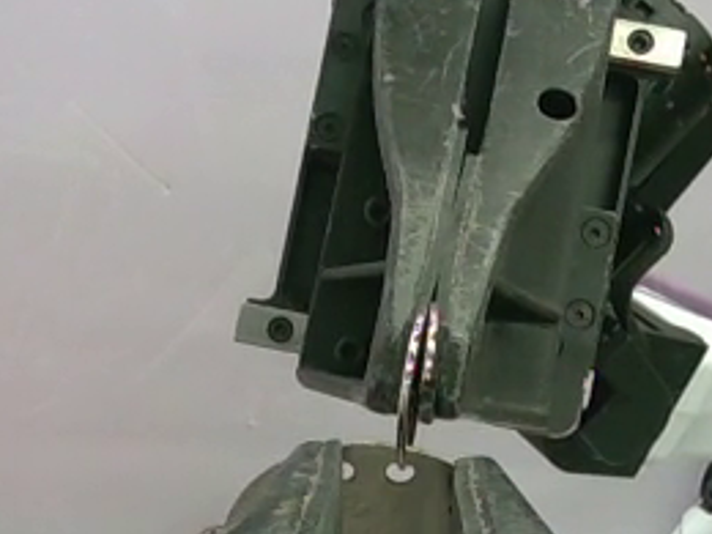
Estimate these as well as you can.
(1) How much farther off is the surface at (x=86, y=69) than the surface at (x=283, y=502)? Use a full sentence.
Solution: The depth of the surface at (x=86, y=69) minus the depth of the surface at (x=283, y=502) comes out to 53.6 centimeters.
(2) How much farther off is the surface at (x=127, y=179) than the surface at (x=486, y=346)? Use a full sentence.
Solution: The depth of the surface at (x=127, y=179) minus the depth of the surface at (x=486, y=346) comes out to 47.1 centimeters.
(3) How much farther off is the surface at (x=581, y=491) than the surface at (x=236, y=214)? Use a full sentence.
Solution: The depth of the surface at (x=581, y=491) minus the depth of the surface at (x=236, y=214) comes out to 10.6 centimeters.
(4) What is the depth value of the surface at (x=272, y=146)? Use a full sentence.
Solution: The surface at (x=272, y=146) appears at a camera distance of 68.0 centimeters.
